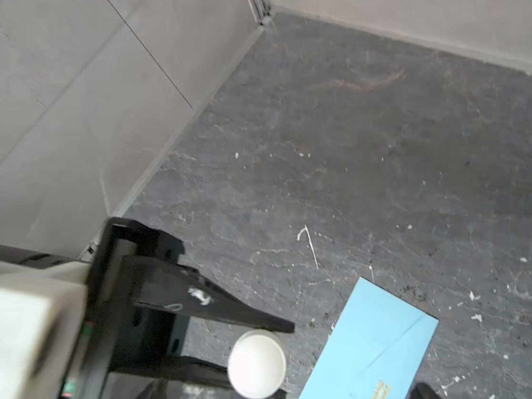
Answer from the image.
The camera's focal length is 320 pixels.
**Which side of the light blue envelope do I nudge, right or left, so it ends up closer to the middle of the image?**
right

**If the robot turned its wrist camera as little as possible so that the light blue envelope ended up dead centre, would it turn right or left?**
right

